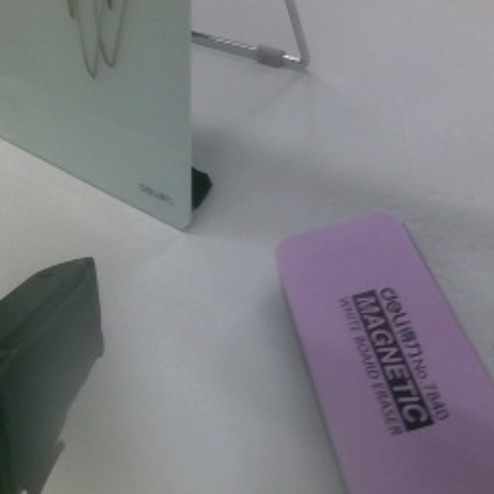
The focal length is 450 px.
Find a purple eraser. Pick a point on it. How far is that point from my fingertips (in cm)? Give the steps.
Where the fingertips would meet: pixel (291, 281), depth ≈ 11.2 cm
Purple eraser: pixel (425, 433), depth ≈ 12.4 cm
Forward = object depth − fingertip depth = 12.4 − 11.2 = 1.2 cm
Right of the fingertips ≈ 3.8 cm
Down from the fingertips ≈ 4.3 cm
Total distance = √(forward² + right² + down²) = √(1.2² + 3.8² + 4.3²) = 5.9 cm
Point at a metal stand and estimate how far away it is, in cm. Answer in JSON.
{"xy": [268, 56], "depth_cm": 28.6}
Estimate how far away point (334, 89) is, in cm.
26.5
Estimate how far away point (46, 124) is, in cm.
24.4
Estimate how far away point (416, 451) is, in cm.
12.1
